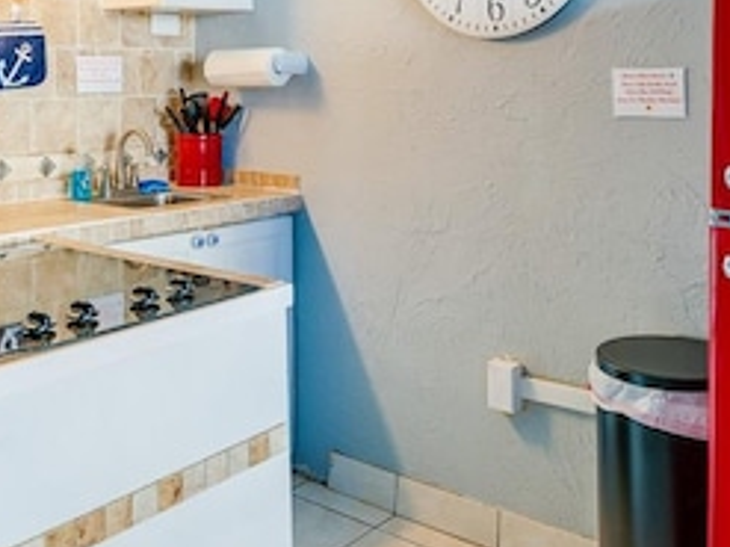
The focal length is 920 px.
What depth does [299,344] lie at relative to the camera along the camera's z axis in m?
3.13

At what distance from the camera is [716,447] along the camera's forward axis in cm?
174

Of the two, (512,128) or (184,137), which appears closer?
(512,128)

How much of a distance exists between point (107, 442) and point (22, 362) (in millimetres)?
206

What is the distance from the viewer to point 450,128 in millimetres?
2630

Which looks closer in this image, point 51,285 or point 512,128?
point 51,285

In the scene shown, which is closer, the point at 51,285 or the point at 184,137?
the point at 51,285

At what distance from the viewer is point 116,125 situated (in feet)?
9.93

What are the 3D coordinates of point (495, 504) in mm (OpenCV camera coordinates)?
(350, 631, 2745)

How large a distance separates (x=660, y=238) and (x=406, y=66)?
2.84 ft

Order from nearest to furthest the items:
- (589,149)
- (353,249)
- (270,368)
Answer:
(270,368)
(589,149)
(353,249)

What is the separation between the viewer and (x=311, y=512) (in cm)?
295

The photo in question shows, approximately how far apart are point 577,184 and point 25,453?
63.5 inches

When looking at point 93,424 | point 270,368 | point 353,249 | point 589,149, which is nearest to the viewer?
point 93,424

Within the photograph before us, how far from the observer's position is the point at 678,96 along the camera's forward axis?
7.32ft

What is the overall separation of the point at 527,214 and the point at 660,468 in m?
0.76

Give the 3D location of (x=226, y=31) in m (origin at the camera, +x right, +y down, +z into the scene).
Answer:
(-0.50, -0.86, 3.13)

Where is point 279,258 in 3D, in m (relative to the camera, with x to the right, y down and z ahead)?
(-0.29, -0.06, 2.98)

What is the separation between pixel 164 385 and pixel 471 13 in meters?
1.48

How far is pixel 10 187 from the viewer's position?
2737mm

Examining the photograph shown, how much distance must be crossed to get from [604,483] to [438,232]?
2.81ft

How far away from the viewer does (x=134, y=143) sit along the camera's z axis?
121 inches

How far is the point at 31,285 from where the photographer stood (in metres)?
1.74
